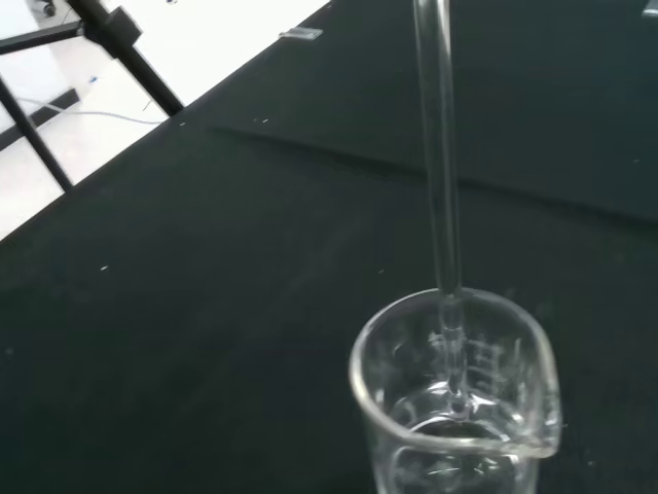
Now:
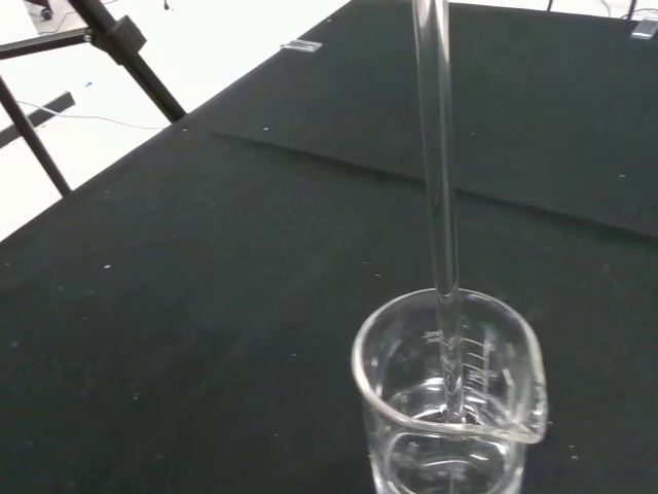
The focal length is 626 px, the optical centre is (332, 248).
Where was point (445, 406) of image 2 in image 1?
[452, 412]
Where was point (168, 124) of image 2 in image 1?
[165, 118]
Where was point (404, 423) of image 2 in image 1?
[406, 439]
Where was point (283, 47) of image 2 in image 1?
[282, 36]
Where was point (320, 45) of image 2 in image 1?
[320, 32]
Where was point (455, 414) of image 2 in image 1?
[463, 421]
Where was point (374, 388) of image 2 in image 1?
[374, 397]
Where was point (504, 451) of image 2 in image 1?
[516, 460]
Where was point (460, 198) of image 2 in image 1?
[463, 190]
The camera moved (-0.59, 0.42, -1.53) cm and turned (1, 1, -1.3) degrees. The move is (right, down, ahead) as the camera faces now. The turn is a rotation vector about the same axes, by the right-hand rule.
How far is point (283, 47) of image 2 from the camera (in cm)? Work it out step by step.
Same point in image 1: (282, 36)
Lens distortion: small
Without the rotation = (282, 36) rotated by (-1, -1, 1.3) degrees = (276, 47)
Disparity in x = 276 − 283 = -7 px, too small to triangulate
Depth by eye ≈ 69.9 cm
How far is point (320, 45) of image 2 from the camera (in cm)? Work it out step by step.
Same point in image 1: (320, 32)
Lens distortion: small
Without the rotation = (320, 32) rotated by (-1, -1, 1.3) degrees = (314, 44)
Disparity in x = 314 − 320 = -6 px, too small to triangulate
Depth by eye ≈ 69.0 cm
